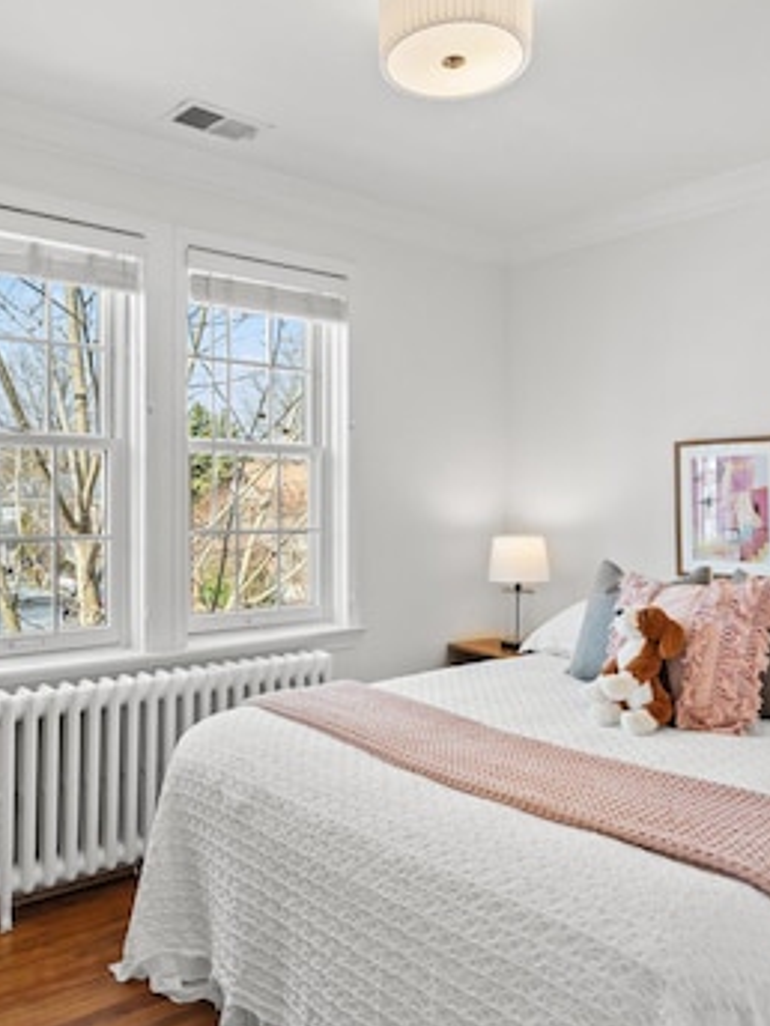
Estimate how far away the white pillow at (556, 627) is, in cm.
342.4
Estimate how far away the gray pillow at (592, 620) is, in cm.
295.9
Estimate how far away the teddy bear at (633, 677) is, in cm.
243.2
